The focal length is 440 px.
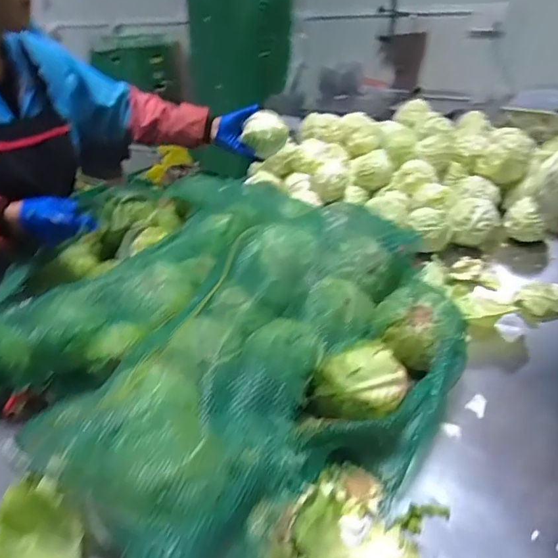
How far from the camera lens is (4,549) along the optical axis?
1.584ft

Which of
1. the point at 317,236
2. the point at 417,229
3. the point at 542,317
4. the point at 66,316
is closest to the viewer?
the point at 66,316

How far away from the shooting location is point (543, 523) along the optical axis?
552 mm

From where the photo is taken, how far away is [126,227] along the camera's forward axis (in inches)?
36.48

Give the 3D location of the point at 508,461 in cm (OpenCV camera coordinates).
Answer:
(33.0, 26.6, 63.9)

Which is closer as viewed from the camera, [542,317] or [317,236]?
[317,236]

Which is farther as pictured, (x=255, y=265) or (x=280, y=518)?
(x=255, y=265)

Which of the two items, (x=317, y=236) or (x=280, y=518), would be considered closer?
(x=280, y=518)

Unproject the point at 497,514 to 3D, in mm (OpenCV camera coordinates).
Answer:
(281, 305, 562)

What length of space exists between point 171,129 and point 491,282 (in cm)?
92.0

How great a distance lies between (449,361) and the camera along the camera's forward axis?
0.659m

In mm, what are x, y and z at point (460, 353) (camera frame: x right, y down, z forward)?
(288, 123, 721)

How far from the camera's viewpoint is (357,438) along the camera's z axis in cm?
62.9

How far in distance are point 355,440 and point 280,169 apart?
109.9 cm

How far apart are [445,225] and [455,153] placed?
1.571 feet

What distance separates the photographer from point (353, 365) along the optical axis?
60.7 centimetres

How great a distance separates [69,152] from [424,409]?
3.391 feet

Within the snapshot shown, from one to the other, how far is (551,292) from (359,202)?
0.593m

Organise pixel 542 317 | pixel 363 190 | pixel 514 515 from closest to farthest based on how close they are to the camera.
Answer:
pixel 514 515 → pixel 542 317 → pixel 363 190

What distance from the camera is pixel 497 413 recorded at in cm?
71.7

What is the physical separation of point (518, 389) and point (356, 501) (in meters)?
0.381

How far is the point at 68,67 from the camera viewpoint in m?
1.071

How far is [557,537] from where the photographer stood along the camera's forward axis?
53.6 cm
